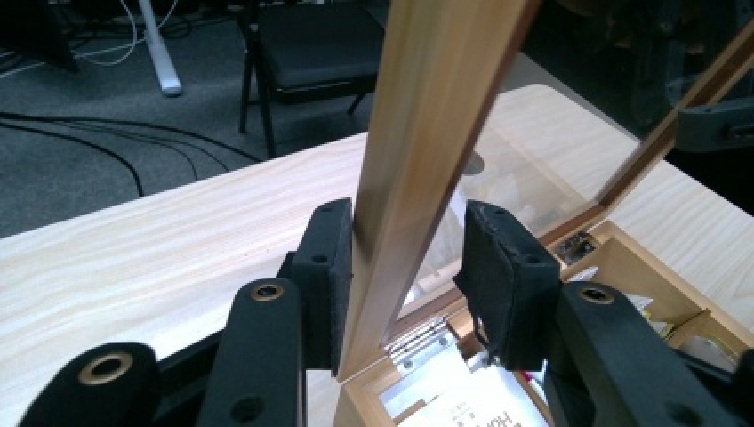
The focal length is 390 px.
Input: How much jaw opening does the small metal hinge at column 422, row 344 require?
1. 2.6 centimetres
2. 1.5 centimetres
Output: 2
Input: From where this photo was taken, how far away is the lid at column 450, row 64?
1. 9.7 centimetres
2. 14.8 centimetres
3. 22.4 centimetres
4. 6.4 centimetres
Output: 4
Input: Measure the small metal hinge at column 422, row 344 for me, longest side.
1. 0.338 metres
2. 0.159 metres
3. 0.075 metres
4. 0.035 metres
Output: 4
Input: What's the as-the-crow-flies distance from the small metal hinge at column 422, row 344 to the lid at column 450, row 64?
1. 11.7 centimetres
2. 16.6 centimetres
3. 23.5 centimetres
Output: 2
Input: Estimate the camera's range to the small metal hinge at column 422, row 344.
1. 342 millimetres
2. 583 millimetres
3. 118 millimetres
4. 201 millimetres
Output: 4
